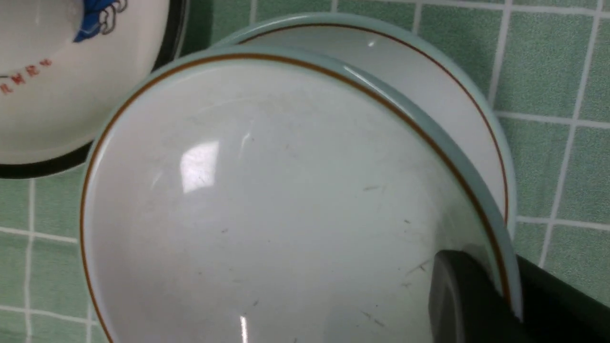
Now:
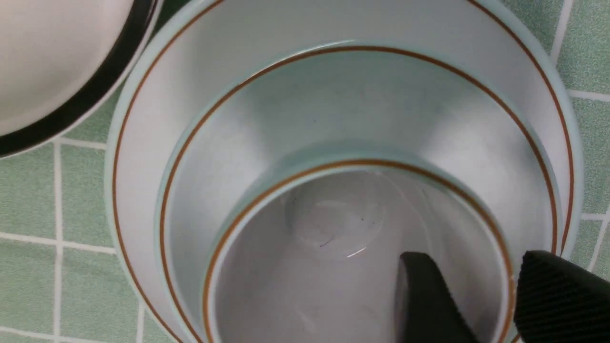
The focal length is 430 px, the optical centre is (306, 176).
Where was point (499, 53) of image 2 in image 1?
[434, 84]
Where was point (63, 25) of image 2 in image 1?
[103, 73]
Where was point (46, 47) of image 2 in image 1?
[91, 89]
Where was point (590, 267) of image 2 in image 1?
[540, 266]
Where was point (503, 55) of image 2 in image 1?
[439, 86]
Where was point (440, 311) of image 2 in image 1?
on the gripper
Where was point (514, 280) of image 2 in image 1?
on the gripper
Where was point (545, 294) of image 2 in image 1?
on the gripper
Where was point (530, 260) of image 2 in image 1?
on the gripper
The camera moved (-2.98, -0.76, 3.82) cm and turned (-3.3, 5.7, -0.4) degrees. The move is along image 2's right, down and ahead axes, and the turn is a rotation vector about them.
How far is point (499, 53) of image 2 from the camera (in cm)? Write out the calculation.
In image 1: (434, 84)
Lens distortion: small
Corrected for the turn = (434, 84) rotated by (3.3, -5.7, 0.4) degrees = (391, 61)
Parallax in x = 391 - 499 = -108 px
Pixels from centre = 391 - 306 = 85 px
Depth = (focal length × move right - pixels from centre × move ahead) / parallax = (430 × (-2.98) - 85 × 3.82) / (-108) = (-1281.4 - 324.7) / (-108) = -1606.1 / (-108) = 14.9 cm
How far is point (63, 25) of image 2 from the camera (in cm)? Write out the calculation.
In image 1: (103, 73)
Lens distortion: small
Corrected for the turn = (103, 73) rotated by (3.3, -5.7, 0.4) degrees = (45, 38)
Parallax in x = 45 - 63 = -18 px
Pixels from centre = 45 - 306 = -261 px
Depth = (focal length × move right - pixels from centre × move ahead) / parallax = (430 × (-2.98) - (-261) × 3.82) / (-18) = (-1281.4 - (-997.02)) / (-18) = -284.38 / (-18) = 15.8 cm
